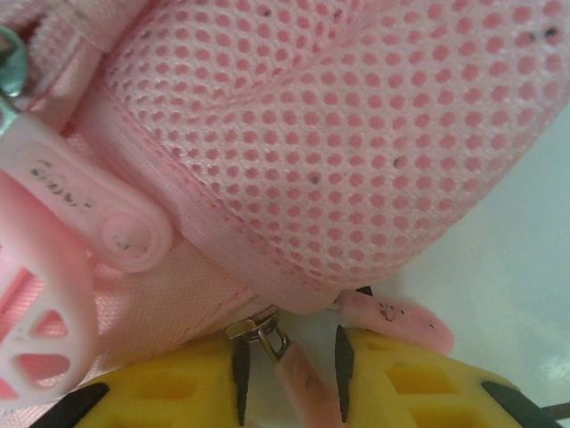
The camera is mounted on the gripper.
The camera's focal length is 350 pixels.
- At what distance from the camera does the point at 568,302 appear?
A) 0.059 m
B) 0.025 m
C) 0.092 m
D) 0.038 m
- C
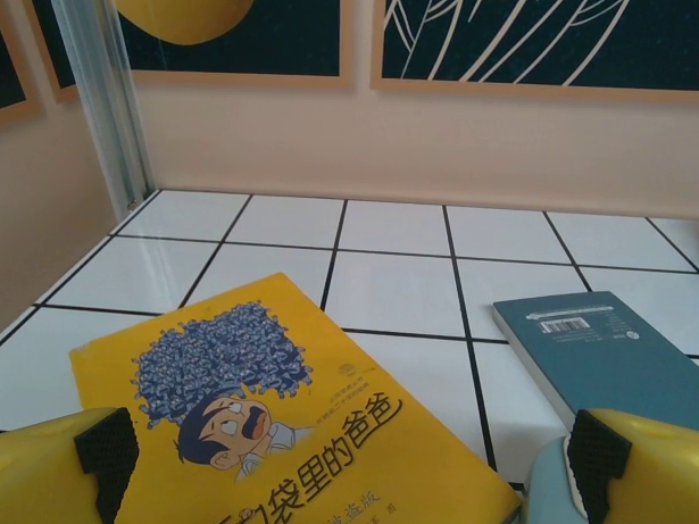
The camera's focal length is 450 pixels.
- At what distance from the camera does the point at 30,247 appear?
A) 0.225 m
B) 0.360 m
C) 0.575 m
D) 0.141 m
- B
